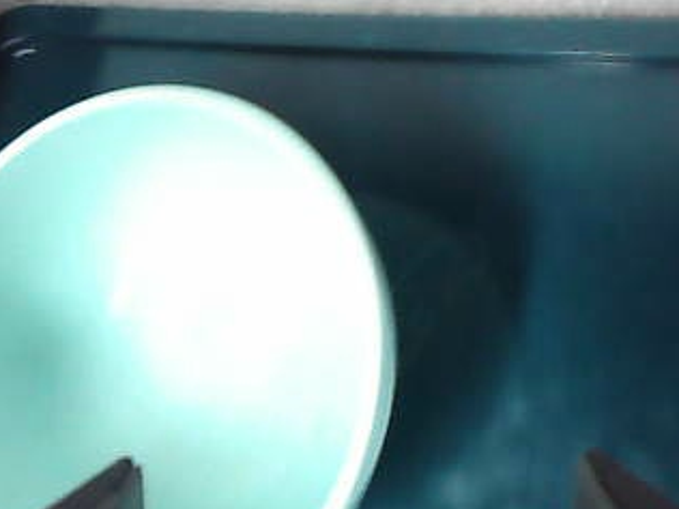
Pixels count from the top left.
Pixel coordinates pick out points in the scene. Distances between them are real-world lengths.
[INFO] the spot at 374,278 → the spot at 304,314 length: 6 cm
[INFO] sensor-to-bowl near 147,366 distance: 27 cm
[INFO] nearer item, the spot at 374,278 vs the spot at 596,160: the spot at 374,278
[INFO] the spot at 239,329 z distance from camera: 26 cm
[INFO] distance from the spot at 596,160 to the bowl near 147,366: 13 cm
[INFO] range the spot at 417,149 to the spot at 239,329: 7 cm
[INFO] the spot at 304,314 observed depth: 25 cm
